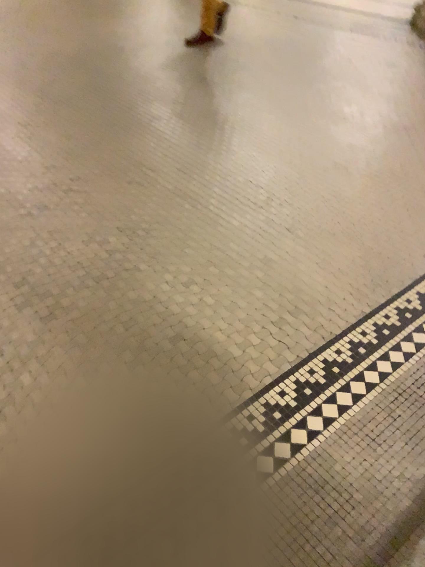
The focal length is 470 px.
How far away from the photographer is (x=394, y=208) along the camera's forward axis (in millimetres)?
2184

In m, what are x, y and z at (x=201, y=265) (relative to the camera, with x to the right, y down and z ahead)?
(-0.04, -0.05, 1.82)

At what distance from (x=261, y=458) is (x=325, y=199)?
1.36 metres

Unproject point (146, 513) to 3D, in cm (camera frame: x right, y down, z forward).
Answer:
(-15, 55, 110)

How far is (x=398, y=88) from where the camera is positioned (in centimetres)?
348

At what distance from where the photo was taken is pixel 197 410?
1323mm

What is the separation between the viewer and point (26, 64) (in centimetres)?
382

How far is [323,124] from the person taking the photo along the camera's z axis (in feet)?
9.59

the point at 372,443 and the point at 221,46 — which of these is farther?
the point at 221,46

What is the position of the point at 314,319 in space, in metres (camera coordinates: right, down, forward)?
(0.35, 0.14, 1.60)

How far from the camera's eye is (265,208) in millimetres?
2152

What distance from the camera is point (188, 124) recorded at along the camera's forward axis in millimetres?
2951

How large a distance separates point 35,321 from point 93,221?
2.01 ft

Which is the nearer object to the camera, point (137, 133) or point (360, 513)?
point (360, 513)

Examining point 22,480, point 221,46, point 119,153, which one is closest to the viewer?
point 22,480

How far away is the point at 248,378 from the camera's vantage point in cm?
140

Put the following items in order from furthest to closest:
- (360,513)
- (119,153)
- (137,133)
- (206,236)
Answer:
1. (137,133)
2. (119,153)
3. (206,236)
4. (360,513)

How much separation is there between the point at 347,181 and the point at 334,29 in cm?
272

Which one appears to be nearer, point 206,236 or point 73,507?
point 73,507

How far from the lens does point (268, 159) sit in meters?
2.55

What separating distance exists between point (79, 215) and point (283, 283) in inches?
38.7

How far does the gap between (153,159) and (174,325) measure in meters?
1.28

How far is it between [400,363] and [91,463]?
942mm
